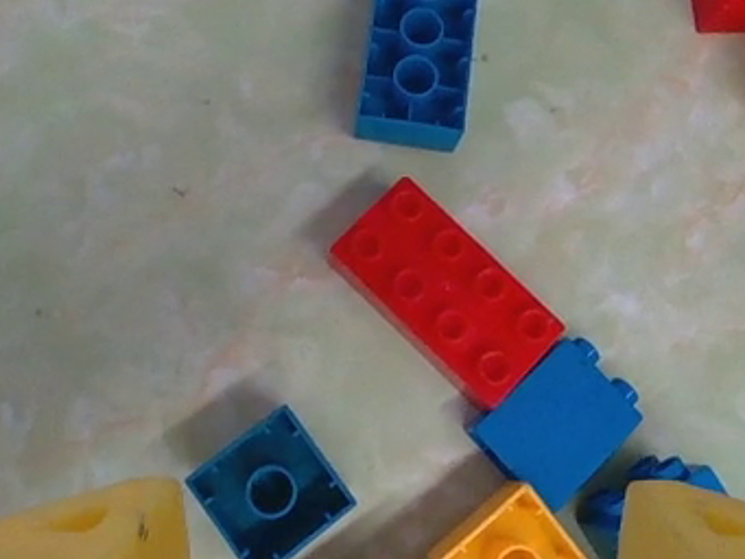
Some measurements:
Calculate the gripper-frame translation, excluding approach, that aligns the gripper with the small blue brick near column 267, row 492. [millimetres]
36mm left; 105mm down
Lateral offset direction of the long red brick near column 448, row 291 relative to the TCP: left or right?
Right
Measure the sideways offset of the long blue brick near column 420, row 38 from the jaws. [millimetres]
4mm right
Forward gap along the approach axis between gripper tips and the long blue brick near column 420, row 38 in millimetres?
189mm
Say the depth of the long red brick near column 448, row 291. [millimetres]
241mm
